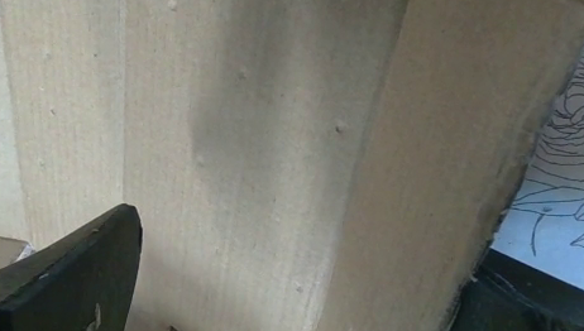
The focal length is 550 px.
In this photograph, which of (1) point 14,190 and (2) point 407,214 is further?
(1) point 14,190

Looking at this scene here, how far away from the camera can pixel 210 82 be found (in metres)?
0.16

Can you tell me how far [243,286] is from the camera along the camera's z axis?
185 millimetres

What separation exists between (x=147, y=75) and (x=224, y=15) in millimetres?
39

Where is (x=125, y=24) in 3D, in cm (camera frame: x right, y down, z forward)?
(-5.1, -4.3, 16.3)

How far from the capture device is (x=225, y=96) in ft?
0.51

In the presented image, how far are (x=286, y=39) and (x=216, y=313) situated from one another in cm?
11.0

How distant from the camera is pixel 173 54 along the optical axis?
15.8 centimetres

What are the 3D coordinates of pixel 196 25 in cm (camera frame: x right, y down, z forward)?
(-2.7, -3.9, 14.9)

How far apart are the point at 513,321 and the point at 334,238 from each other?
7.6 cm

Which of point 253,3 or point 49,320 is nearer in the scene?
point 49,320

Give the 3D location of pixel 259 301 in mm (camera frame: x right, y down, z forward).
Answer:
(-11, 45, 183)

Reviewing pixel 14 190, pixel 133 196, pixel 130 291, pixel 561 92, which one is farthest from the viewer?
pixel 14 190

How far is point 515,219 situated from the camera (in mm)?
139

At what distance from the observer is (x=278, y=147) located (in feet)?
0.50

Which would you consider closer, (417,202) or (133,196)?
(417,202)

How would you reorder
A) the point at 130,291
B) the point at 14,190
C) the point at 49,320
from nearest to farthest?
the point at 49,320, the point at 130,291, the point at 14,190

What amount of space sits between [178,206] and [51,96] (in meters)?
0.06

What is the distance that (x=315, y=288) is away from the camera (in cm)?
16.6

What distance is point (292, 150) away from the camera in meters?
0.15

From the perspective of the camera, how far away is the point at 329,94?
0.442 feet

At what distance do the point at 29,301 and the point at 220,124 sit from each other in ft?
0.28

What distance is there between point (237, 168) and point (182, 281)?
0.202ft
